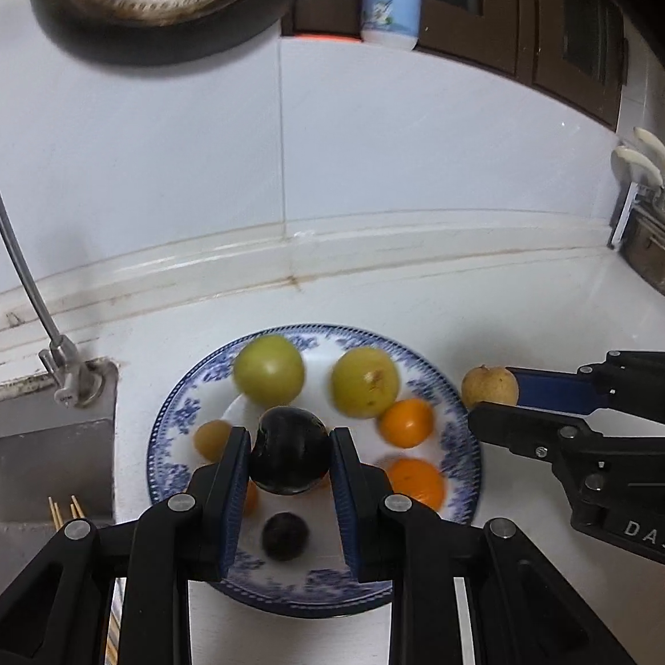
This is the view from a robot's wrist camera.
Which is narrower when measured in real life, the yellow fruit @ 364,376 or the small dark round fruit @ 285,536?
The small dark round fruit
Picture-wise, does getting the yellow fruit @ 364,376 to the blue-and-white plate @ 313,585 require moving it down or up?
Down
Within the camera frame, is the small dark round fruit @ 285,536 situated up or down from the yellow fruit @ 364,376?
Down
